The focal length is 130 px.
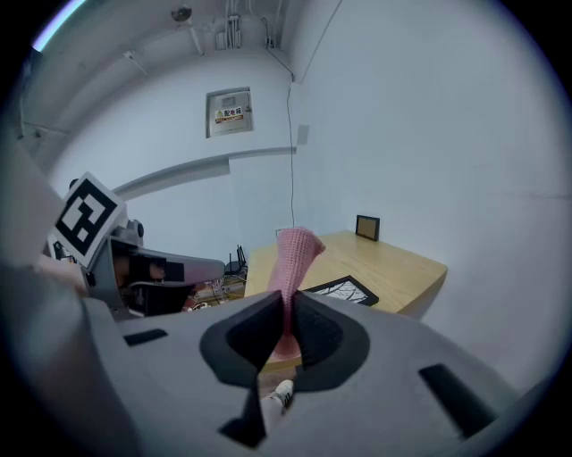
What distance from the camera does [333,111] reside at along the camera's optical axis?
0.660 meters

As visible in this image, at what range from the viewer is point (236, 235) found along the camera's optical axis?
1342 mm

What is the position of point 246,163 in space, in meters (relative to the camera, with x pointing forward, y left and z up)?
(1.170, 0.380, 0.574)

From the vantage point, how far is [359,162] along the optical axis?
0.595 m

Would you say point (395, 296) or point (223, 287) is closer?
point (395, 296)

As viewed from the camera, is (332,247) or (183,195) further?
(183,195)

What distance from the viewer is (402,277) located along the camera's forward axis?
29.1 cm

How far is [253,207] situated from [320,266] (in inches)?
38.20

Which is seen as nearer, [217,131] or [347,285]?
[347,285]

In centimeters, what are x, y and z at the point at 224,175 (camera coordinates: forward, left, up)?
(122.8, 61.7, 49.5)

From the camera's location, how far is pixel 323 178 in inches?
38.68

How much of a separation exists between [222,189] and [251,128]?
670 mm

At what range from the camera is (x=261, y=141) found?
112.6 centimetres

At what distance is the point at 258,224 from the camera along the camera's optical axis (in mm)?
1289

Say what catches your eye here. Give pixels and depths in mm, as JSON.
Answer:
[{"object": "printed notice", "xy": [231, 111], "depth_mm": 1047}]

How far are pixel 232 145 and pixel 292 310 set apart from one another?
136.8cm

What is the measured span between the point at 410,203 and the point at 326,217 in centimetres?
66.6

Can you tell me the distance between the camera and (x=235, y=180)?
3.874 feet
